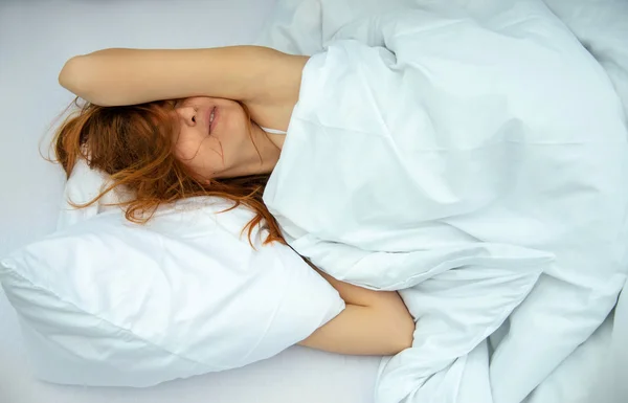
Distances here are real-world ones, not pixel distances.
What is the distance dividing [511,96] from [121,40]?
0.79 meters

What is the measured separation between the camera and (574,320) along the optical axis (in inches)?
34.1

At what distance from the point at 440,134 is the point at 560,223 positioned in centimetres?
21

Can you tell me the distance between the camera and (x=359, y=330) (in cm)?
97

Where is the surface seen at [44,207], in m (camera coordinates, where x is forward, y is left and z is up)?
(1.09, 0.48, -0.01)

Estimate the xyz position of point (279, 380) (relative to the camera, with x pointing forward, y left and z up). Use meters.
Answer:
(0.98, 0.05, -0.29)

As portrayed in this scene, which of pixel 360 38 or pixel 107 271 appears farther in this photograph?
pixel 360 38

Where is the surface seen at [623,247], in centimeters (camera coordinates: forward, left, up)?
(85, -43, -6)

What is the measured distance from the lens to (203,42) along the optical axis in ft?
4.11

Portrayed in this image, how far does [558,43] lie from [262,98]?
1.50 feet

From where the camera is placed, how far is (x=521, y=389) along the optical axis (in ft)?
2.92

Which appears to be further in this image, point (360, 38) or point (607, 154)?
point (360, 38)

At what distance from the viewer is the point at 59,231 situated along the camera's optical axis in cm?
94

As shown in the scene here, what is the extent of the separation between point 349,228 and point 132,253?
332mm

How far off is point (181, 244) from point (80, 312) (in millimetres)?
173

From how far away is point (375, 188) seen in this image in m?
0.94

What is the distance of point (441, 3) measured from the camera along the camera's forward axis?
3.40 feet

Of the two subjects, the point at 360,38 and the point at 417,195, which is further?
the point at 360,38

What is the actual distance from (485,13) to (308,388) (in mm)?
669

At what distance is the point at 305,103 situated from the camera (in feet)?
3.08

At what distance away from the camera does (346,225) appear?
38.2 inches
